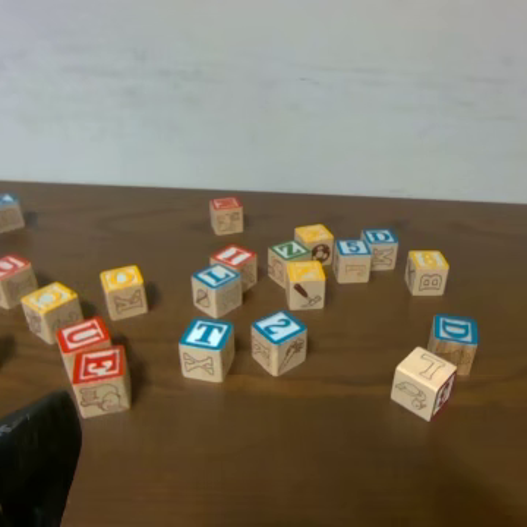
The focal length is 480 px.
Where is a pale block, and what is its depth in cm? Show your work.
Pixel: (278, 331)
Edges: (279, 312), (279, 375)
Apparent span = 375 - 312 = 63 px
True span ~ 4.5 cm
Distance from the camera = focal length * true span / apparent span = 480 * 4.5 / 63 = 34.3 cm
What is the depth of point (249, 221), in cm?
54.8
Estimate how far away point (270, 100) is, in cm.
56.7
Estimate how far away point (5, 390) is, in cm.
31.5
